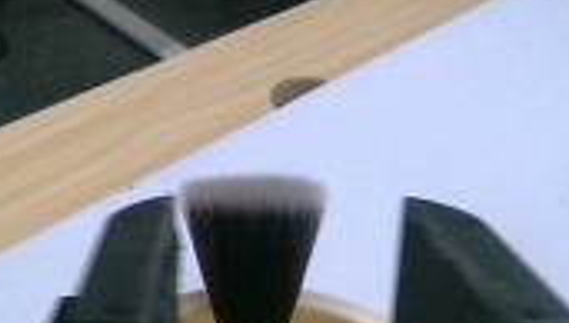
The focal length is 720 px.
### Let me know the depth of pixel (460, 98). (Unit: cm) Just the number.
42.1

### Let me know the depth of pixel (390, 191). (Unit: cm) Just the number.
34.7

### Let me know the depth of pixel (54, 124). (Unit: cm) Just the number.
38.8

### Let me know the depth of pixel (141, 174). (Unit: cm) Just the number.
36.6

